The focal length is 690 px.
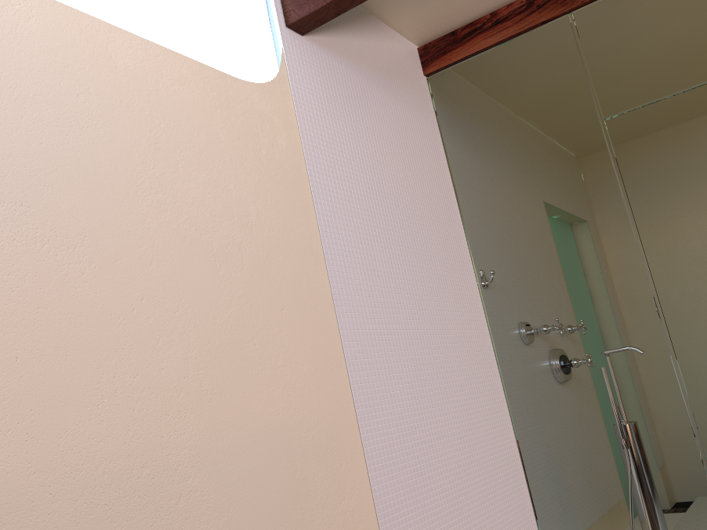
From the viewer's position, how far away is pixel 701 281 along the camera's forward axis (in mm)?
2444

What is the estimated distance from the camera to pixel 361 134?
2498 millimetres

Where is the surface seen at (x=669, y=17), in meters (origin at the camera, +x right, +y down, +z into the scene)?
(1.19, -0.93, 2.63)

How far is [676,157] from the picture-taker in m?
2.54

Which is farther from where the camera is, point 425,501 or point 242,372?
point 425,501

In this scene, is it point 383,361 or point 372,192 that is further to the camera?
point 372,192

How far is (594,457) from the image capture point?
261 cm

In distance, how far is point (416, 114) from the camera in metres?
2.97

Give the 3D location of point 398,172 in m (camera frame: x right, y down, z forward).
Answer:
(0.17, -0.35, 2.65)

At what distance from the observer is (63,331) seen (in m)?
1.29

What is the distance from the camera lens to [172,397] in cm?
145

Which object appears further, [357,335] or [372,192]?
[372,192]

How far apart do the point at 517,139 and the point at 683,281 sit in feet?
2.88

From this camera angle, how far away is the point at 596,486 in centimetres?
260

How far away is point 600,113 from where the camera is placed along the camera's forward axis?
4.43m

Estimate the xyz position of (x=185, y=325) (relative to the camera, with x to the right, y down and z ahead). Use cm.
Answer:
(-37, 13, 153)

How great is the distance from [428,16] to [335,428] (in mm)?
1928

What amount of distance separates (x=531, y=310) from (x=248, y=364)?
149 cm

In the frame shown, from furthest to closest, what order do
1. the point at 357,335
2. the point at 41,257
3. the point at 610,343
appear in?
the point at 610,343 > the point at 357,335 > the point at 41,257

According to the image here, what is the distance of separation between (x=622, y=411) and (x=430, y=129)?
1399 mm

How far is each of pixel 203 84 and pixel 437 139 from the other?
4.70 feet

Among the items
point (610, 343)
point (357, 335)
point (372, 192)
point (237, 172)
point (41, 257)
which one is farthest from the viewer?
point (610, 343)

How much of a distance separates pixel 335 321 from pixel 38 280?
2.98 feet
